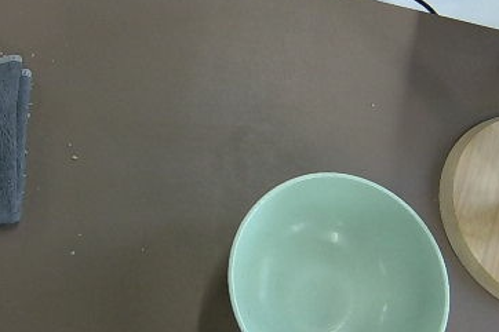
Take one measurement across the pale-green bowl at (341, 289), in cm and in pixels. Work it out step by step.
Actual size ≈ 13.3 cm
Edges: (229, 286), (448, 286)
Size in pixels = 448 - 229 = 219 px
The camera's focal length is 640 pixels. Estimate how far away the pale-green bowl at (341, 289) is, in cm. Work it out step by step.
Distance = focal length * actual size / size in pixels = 640 * 13.3 / 219 = 38.9 cm
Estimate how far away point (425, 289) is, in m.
0.40
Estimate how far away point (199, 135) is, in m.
0.47
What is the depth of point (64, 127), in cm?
46.0
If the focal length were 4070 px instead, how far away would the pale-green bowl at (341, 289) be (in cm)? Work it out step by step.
Distance = focal length * actual size / size in pixels = 4070 * 13.3 / 219 = 247.2 cm
